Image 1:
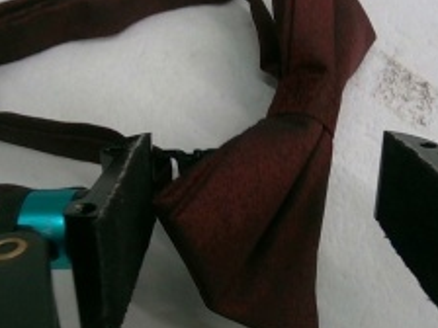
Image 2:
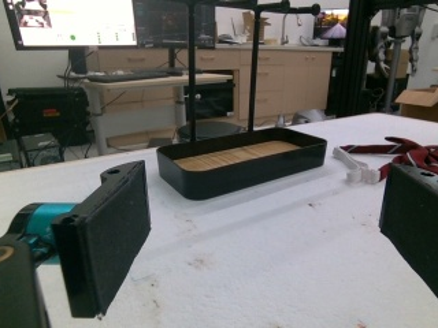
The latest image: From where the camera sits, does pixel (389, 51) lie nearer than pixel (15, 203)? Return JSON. {"answer": false}
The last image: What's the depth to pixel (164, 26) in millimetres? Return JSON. {"answer_mm": 1832}
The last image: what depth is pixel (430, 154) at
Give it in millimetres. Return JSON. {"answer_mm": 364}
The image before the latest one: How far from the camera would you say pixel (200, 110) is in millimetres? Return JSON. {"answer_mm": 141}
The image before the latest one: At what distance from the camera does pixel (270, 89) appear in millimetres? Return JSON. {"answer_mm": 149}
